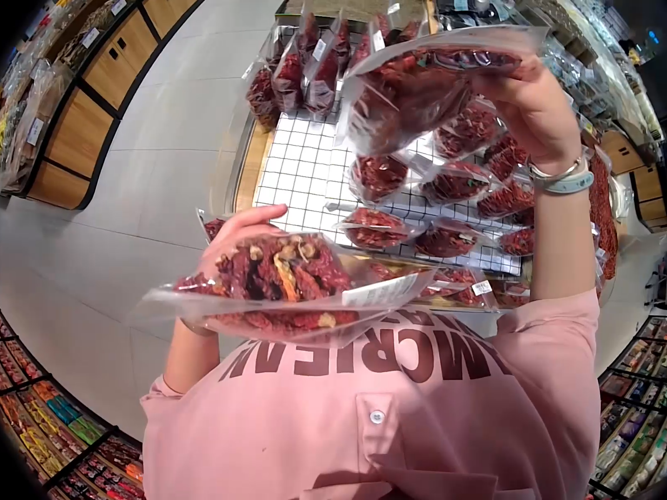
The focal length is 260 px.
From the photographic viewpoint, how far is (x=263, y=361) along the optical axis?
208 millimetres

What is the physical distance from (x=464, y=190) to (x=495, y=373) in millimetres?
329

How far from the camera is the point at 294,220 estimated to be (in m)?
0.591

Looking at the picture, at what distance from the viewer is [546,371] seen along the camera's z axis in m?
0.165

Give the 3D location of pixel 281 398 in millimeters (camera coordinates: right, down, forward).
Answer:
(-42, 115, 174)

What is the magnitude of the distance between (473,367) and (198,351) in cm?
28.9

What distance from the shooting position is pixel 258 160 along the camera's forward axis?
68.0cm

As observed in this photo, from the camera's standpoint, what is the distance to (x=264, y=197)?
23.12 inches

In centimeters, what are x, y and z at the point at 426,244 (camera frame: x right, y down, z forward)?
(19.2, -1.1, 50.8)

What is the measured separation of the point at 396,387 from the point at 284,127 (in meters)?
0.625

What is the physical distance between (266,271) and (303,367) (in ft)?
0.369

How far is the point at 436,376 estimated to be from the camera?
0.624ft

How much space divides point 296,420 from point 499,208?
0.560 meters

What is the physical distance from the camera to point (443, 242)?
0.440 m

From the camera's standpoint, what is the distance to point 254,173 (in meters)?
0.680

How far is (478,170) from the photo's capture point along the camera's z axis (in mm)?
390

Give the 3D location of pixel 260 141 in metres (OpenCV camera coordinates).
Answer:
(-0.216, -0.316, 0.683)

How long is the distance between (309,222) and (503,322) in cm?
45.3
